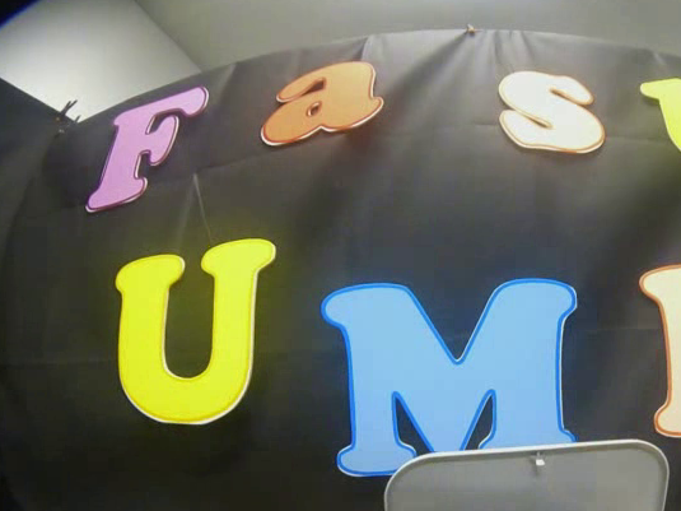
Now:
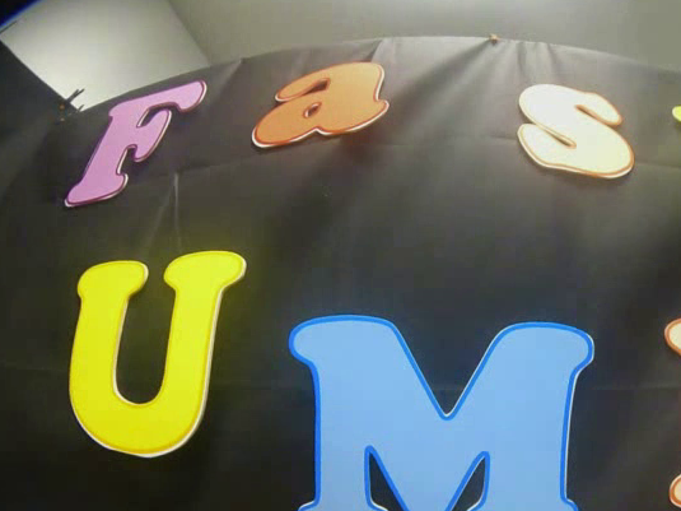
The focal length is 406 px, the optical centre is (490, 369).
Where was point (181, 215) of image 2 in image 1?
[206, 211]
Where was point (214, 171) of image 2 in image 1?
[230, 169]
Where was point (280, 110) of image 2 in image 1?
[283, 110]
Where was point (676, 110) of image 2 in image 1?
[644, 86]
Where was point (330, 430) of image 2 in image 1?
[361, 381]
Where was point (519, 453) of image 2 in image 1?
[521, 389]
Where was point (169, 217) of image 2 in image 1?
[196, 213]
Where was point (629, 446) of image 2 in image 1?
[614, 381]
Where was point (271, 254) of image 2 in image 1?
[295, 238]
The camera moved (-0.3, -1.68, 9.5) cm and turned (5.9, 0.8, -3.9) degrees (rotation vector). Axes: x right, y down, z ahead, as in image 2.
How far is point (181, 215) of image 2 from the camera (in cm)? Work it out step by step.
In image 1: (206, 211)
Lens distortion: too large to triangulate
Depth by eye: about 39.4 cm
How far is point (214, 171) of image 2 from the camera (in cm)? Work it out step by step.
In image 1: (230, 169)
Lens distortion: too large to triangulate
Depth by eye: about 41.0 cm
